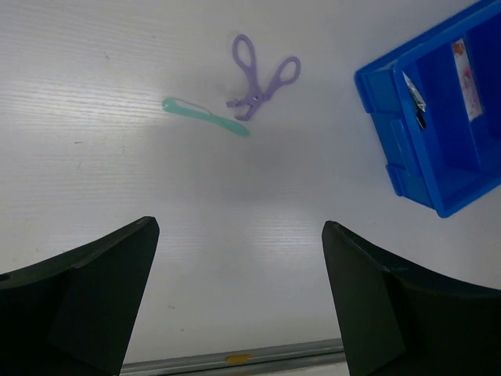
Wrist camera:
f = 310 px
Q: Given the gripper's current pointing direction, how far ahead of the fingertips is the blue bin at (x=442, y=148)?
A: 238 millimeters.
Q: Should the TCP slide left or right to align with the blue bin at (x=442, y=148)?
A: Right.
